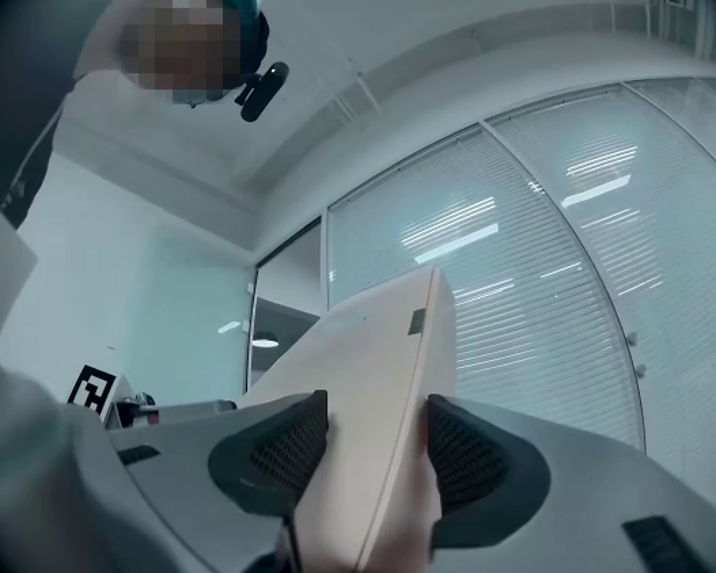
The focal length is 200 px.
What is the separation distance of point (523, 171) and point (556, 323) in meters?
0.638

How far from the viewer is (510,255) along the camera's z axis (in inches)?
23.86

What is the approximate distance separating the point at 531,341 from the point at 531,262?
0.262 meters

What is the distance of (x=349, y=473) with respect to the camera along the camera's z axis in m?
0.074

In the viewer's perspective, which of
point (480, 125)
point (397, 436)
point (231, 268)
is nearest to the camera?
point (397, 436)

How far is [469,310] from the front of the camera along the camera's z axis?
0.643 meters

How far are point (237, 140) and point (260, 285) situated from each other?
5.289ft

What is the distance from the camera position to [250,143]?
69.88 inches

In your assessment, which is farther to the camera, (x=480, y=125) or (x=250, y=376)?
(x=250, y=376)

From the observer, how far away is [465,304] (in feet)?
2.155

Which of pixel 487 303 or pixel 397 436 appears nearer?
pixel 397 436

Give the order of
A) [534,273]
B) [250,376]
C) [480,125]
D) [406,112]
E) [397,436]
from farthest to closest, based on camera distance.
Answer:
1. [250,376]
2. [406,112]
3. [480,125]
4. [534,273]
5. [397,436]

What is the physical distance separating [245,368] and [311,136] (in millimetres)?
2273

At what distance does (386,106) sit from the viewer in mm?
1454

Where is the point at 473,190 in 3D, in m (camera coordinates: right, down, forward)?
(0.498, -0.425, 0.777)

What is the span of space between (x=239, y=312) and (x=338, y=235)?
1068mm

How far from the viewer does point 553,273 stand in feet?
1.622

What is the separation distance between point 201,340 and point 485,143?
2130mm

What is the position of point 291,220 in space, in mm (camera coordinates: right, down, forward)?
(-552, -544, 1632)

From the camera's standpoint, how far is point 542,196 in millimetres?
575

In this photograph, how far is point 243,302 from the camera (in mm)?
1638

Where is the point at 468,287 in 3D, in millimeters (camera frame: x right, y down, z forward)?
(390, 1, 671)

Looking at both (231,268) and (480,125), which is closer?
(480,125)
